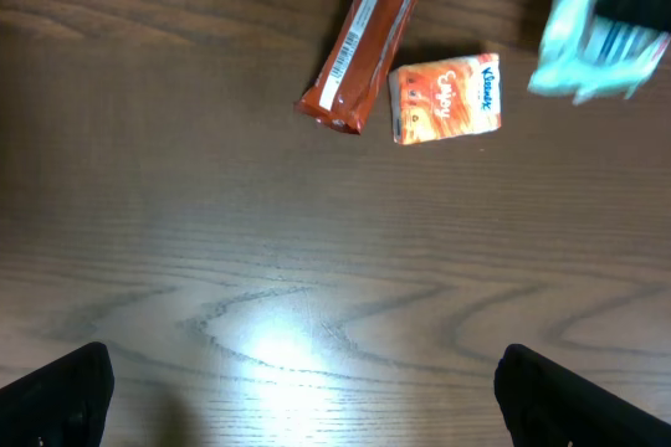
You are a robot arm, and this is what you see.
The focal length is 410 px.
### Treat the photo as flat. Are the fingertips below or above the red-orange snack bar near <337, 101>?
Below.

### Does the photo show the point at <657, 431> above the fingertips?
No.

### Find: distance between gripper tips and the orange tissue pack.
9.6 inches.

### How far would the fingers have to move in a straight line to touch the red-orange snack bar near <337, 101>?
8.9 inches.

